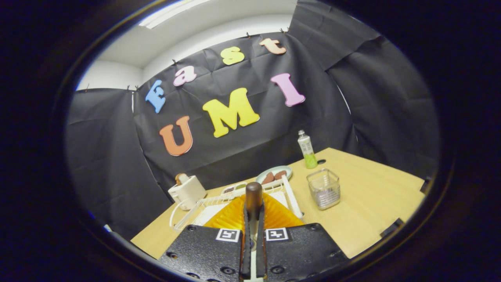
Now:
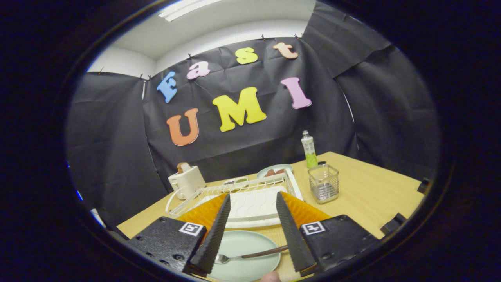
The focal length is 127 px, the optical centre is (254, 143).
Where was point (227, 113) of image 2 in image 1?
[219, 118]
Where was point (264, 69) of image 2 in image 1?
[252, 68]
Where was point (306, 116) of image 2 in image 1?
[301, 112]
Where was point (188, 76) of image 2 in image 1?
[174, 83]
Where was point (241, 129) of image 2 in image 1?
[235, 133]
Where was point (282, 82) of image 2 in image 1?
[272, 80]
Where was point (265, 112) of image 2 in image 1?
[258, 113]
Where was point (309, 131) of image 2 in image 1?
[305, 130]
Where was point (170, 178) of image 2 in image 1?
[170, 190]
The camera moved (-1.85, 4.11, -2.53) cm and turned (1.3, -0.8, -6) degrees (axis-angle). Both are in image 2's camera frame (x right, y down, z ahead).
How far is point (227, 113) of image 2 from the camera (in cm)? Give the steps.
Same point in image 1: (219, 118)
Lens distortion: too large to triangulate
Depth ~ 89.1 cm
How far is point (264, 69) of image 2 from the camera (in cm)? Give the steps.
Same point in image 1: (252, 68)
Lens distortion: too large to triangulate
Depth ~ 85.7 cm
